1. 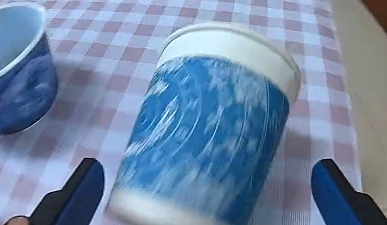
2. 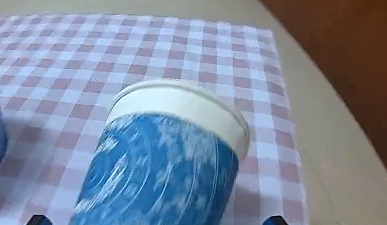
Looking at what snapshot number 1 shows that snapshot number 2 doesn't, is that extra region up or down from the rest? Down.
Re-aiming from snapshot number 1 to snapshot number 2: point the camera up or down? Up.
